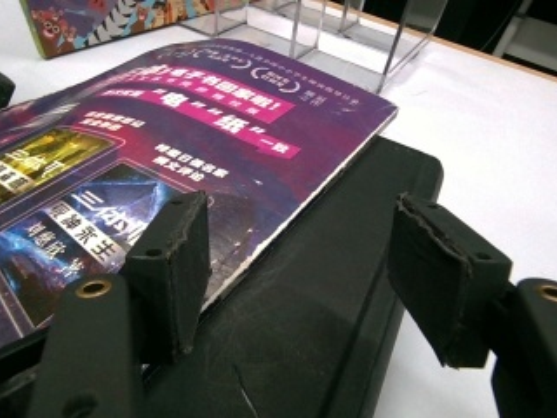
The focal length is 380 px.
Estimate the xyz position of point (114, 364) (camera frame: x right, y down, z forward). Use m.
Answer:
(-0.022, 0.021, 0.050)

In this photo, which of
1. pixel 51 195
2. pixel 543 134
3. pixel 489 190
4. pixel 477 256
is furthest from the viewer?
pixel 543 134

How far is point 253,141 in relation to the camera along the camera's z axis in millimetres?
168

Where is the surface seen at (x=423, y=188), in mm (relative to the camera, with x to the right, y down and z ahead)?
(66, -9, 174)

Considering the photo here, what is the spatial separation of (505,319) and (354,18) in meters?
0.413

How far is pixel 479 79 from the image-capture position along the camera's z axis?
0.355 meters

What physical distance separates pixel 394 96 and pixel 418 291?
25.5 cm

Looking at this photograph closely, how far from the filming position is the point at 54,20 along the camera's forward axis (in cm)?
27.4

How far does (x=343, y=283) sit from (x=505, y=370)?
66 mm

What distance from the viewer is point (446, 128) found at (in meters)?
0.285

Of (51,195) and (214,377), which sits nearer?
(214,377)

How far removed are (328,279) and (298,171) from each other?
0.160ft

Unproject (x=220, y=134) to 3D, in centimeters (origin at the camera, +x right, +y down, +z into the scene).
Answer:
(-2.6, -3.3, 16.7)

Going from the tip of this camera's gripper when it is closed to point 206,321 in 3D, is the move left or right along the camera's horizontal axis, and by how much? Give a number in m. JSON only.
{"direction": "left", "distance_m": 0.028}

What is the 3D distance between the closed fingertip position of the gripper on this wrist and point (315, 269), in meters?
0.027

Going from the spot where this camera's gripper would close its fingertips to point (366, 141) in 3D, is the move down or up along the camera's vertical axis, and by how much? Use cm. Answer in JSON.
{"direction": "up", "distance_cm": 3.8}

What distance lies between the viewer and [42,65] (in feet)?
0.912

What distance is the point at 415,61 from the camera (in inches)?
14.36

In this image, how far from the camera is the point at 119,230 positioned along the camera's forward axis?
0.118 metres

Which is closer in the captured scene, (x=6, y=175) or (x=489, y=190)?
(x=6, y=175)

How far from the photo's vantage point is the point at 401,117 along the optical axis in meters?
0.288

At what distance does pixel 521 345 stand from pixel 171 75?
19.1 cm

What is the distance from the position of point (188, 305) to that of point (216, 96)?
0.134 m

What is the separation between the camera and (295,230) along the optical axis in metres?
0.145

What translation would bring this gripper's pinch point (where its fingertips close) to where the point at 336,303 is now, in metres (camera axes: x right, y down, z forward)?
(0.013, 0.025, 0.014)

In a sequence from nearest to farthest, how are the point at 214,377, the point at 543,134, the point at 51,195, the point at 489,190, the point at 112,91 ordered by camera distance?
the point at 214,377, the point at 51,195, the point at 112,91, the point at 489,190, the point at 543,134
